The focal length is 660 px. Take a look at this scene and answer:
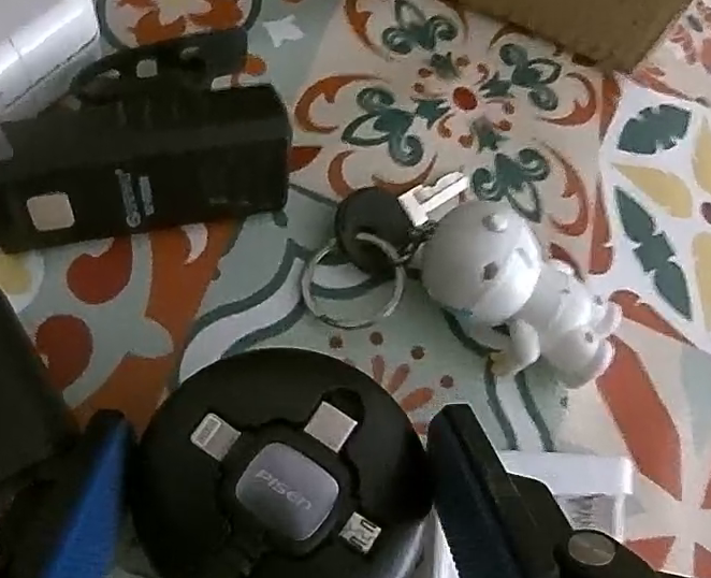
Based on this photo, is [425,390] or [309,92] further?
[309,92]

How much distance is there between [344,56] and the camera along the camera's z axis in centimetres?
18.8

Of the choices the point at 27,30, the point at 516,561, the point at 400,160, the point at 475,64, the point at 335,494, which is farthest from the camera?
the point at 475,64

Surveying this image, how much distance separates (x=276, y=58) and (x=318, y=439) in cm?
11.8

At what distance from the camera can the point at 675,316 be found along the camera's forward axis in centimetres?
17.9

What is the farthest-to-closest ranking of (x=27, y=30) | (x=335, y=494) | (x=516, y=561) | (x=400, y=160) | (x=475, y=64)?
1. (x=475, y=64)
2. (x=400, y=160)
3. (x=27, y=30)
4. (x=335, y=494)
5. (x=516, y=561)

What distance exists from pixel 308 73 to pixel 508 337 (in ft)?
0.303

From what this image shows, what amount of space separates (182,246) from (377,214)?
0.159 feet

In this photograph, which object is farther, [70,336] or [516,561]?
[70,336]

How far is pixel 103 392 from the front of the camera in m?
0.137

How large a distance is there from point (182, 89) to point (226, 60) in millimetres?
30

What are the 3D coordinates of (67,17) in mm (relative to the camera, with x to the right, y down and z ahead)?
(-70, -67, 142)

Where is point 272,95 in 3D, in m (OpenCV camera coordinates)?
(-0.018, -0.043, 0.143)

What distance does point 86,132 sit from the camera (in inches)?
5.08

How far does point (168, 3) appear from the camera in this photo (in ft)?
0.599

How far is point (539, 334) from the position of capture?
0.484 feet

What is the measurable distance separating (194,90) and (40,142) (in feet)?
0.123

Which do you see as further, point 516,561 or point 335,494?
point 335,494

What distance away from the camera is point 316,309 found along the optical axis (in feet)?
0.507

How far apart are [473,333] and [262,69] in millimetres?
93

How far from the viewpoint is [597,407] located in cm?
16.2

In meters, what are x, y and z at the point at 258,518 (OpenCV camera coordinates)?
(-0.015, 0.037, 0.102)

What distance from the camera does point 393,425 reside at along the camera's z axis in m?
0.114
